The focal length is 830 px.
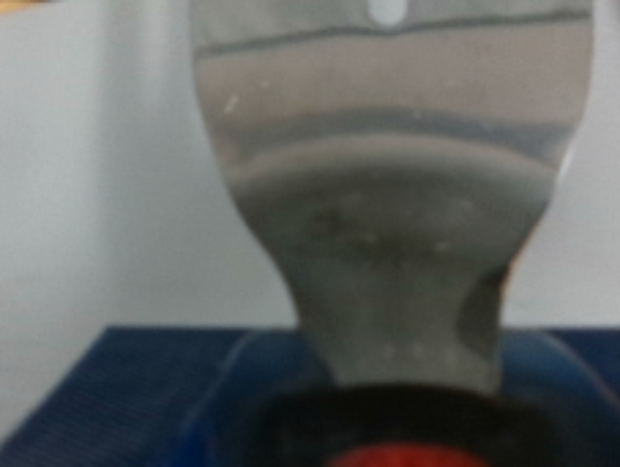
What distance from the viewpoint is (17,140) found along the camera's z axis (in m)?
0.163

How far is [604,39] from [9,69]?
12.1 cm

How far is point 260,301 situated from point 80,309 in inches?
1.29

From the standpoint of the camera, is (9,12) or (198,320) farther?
(9,12)

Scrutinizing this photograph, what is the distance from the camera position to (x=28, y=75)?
16.8cm

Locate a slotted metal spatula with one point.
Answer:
[394, 157]

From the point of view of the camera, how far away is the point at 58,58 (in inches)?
6.65

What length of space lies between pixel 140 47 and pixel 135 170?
0.089 feet

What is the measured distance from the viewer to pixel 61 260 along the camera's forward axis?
15.5 centimetres

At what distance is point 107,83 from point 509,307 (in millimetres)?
90

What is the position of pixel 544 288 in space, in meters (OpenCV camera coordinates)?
(0.044, 0.010, 0.158)

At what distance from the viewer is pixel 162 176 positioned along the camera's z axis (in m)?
0.159

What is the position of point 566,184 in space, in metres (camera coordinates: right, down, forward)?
(0.050, -0.010, 0.163)

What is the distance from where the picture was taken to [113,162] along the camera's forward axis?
0.161 meters

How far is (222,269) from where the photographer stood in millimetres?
155

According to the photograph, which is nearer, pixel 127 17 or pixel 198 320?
pixel 198 320

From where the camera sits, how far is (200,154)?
16.2cm
